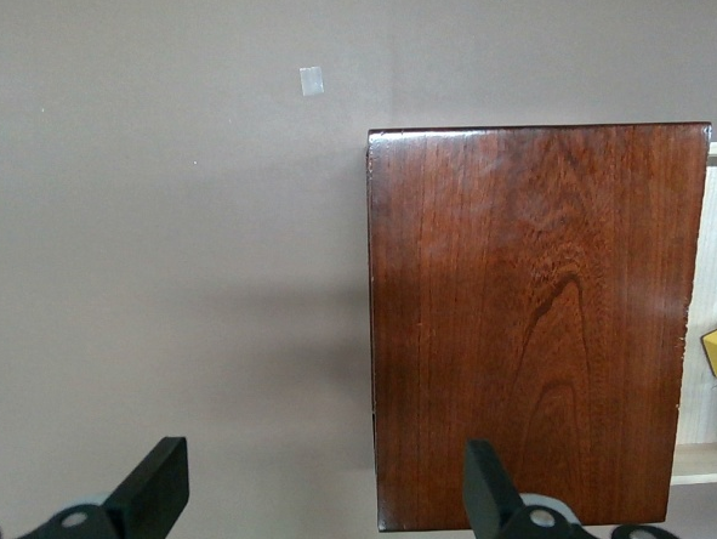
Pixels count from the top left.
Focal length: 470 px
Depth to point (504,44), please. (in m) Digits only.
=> 0.530
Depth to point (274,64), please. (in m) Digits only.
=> 0.533
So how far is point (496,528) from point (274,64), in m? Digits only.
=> 0.530
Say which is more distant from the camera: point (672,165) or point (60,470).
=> point (60,470)
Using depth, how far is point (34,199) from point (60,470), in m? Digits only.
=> 0.365
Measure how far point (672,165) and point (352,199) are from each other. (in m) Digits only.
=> 0.323
